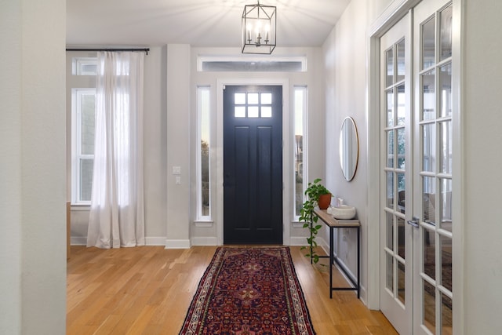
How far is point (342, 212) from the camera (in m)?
3.07
